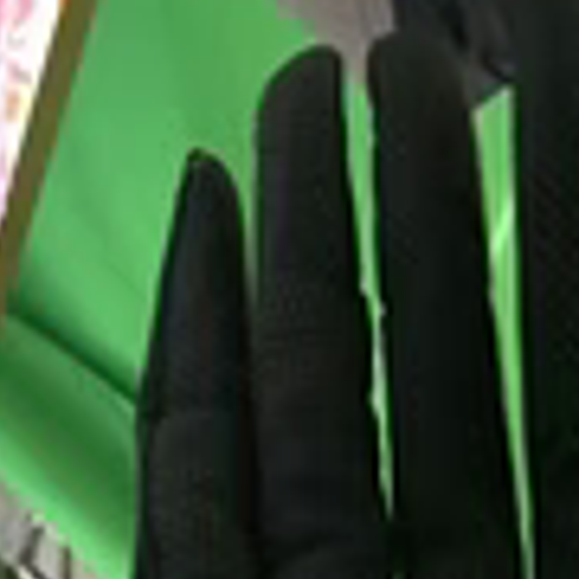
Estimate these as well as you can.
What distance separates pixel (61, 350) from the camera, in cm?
142.2 centimetres
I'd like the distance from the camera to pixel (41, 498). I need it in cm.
143.8 centimetres
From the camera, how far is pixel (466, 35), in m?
0.865 metres
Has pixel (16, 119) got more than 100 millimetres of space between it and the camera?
yes
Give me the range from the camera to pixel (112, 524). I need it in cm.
143.0 centimetres
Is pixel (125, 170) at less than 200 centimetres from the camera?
yes
